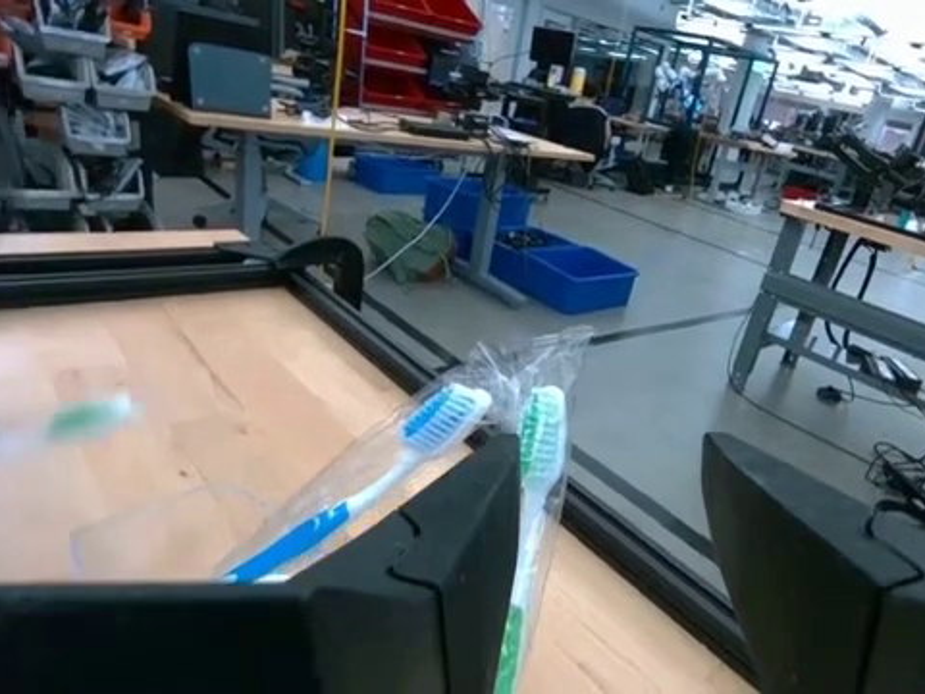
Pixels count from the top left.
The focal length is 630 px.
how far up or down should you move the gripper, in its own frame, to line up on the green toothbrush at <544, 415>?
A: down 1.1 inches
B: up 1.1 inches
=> A
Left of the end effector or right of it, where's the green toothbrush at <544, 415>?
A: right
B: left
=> B
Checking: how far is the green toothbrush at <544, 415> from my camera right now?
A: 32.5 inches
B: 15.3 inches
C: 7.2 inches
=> C
